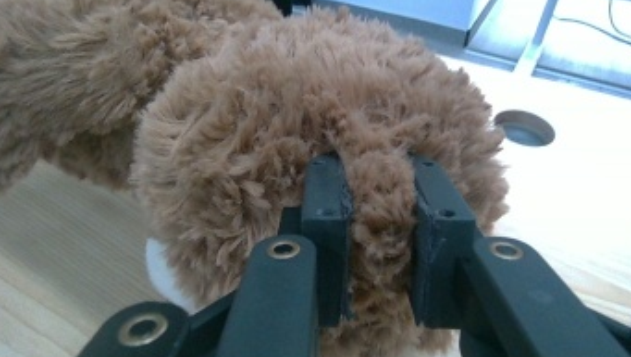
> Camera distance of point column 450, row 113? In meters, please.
0.116m
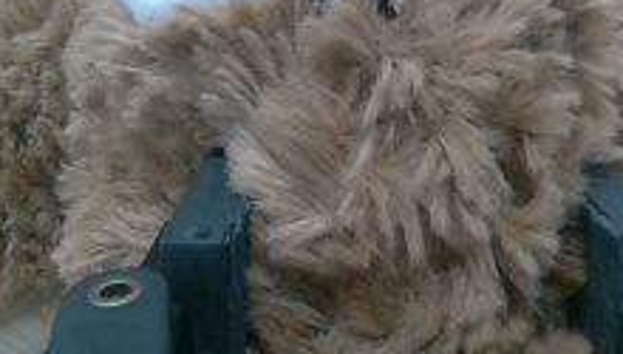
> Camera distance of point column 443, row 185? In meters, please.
0.089m
